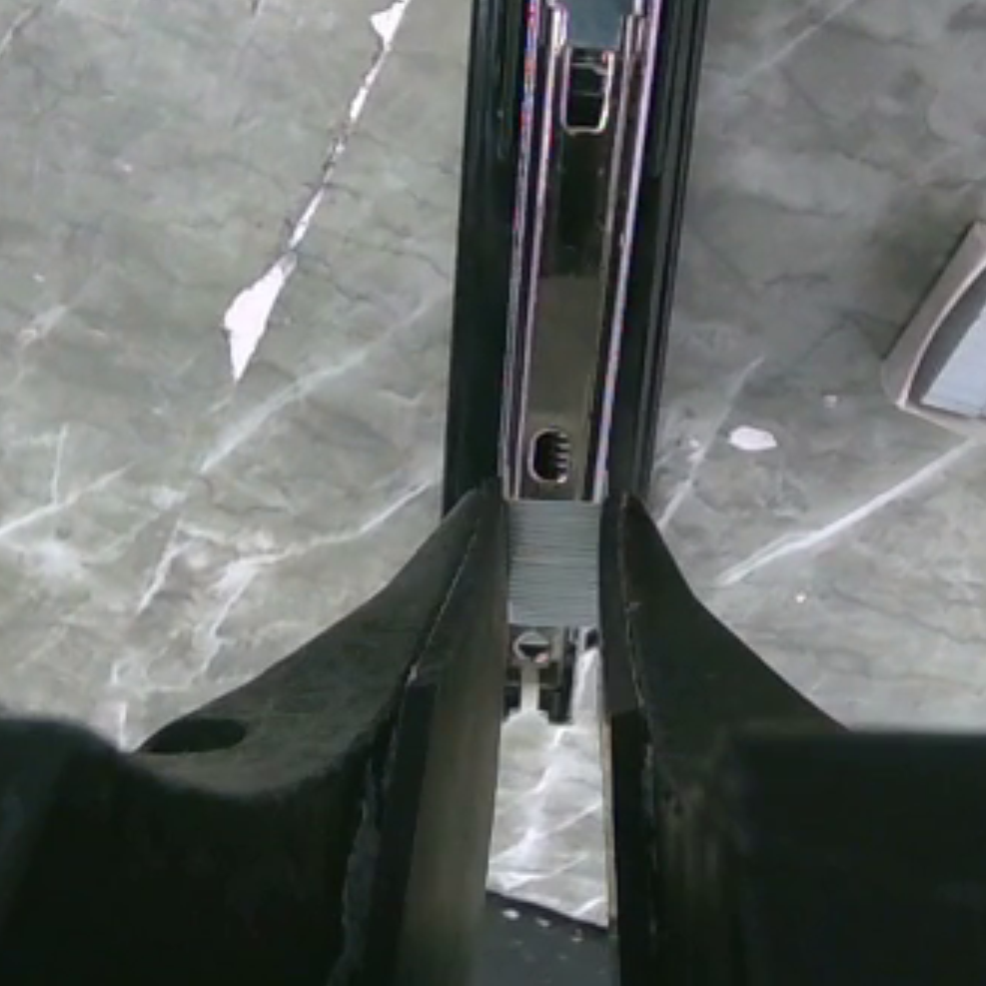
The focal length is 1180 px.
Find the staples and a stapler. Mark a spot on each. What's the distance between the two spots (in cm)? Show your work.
Staples: pixel (549, 543), depth ≈ 15.4 cm
Stapler: pixel (588, 166), depth ≈ 14.8 cm
Difference in the image plane ≈ 4.8 cm
Depth difference = 15.4 - 14.8 = 0.6 cm
Straight-line distance = √(difference in the image plane² + depth difference²) = √(4.8² + 0.6²) = 4.8 cm
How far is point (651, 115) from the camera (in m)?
0.146
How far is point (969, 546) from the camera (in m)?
0.220
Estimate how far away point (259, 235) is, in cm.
18.8
